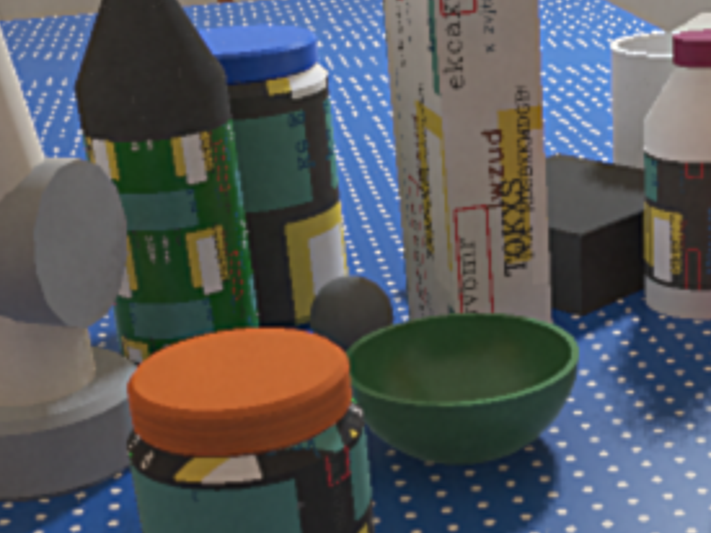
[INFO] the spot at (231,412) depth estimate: 39.2 cm
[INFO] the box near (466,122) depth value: 59.9 cm
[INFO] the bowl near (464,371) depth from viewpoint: 60.9 cm
